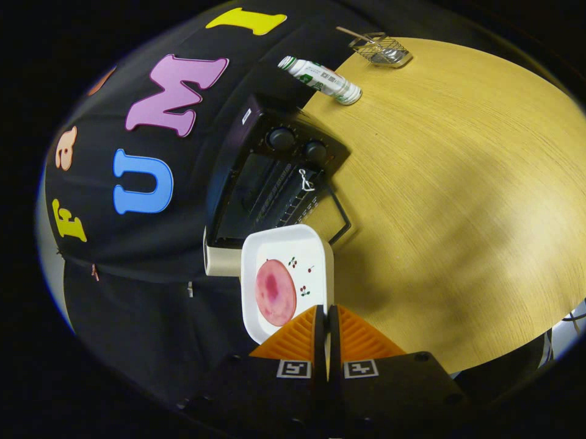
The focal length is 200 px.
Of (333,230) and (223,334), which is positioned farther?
(223,334)

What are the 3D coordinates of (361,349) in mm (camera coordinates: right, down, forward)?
(31, 76, 76)

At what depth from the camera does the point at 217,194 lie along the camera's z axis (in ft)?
1.147

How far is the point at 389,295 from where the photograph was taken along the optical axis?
250 mm

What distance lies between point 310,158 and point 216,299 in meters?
1.000

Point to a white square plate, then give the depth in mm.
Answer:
(306, 256), 180 mm

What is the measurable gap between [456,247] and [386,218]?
0.119m

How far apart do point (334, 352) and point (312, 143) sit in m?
0.306

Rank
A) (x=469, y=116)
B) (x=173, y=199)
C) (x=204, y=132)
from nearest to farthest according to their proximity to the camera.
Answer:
1. (x=469, y=116)
2. (x=204, y=132)
3. (x=173, y=199)

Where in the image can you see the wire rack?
[300,204]

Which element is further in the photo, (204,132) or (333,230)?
(204,132)

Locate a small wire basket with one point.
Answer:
(380, 50)

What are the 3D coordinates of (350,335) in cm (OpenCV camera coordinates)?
(3.0, 7.6, 9.3)

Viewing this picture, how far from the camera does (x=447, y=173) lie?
194 mm

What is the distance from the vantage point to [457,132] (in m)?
0.177

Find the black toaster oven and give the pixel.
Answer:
(268, 177)

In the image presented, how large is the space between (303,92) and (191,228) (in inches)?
32.17

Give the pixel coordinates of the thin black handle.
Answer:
(346, 228)

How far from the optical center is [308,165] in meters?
0.339

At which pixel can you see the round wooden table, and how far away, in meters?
(459,195), 0.180 meters

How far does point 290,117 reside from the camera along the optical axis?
261 millimetres

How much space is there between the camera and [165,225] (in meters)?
0.805

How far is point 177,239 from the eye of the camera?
0.876 m
